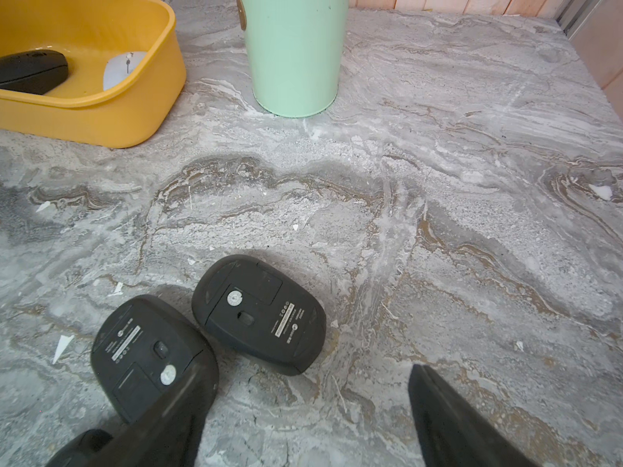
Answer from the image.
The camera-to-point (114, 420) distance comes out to 18 centimeters.
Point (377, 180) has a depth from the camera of 27 centimeters.
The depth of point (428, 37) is 39 centimeters.
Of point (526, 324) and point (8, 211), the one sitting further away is point (8, 211).
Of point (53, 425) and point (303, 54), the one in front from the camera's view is point (53, 425).
